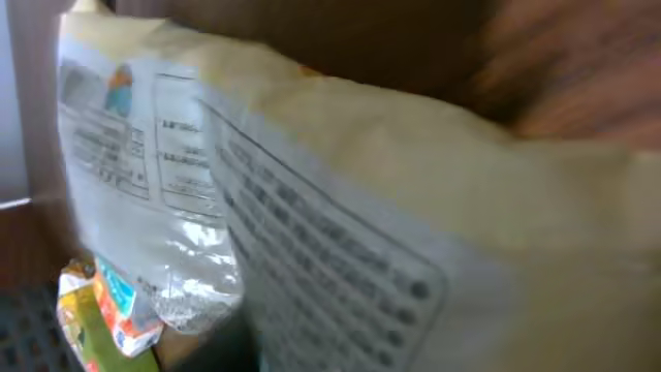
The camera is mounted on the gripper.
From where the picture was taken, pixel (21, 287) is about 49.2 cm away.
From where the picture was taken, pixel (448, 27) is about 7.0 cm away.
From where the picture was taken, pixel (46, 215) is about 57.9 cm away.
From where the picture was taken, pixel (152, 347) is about 30.2 cm away.
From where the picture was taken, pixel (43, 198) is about 55.7 cm away.
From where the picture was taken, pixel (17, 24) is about 35.7 cm away.
